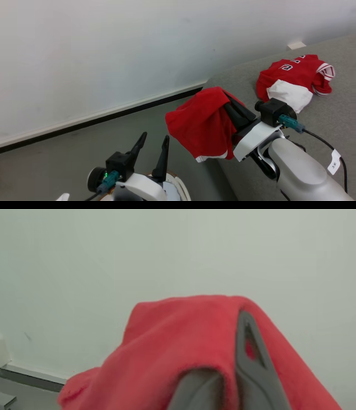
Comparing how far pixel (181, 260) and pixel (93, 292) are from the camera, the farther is pixel (93, 292).
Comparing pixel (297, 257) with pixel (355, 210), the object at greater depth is pixel (297, 257).
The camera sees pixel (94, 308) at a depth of 82 cm.
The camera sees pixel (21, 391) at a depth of 103 cm.
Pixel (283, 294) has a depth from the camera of 59 cm.
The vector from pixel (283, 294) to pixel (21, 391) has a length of 86 cm.
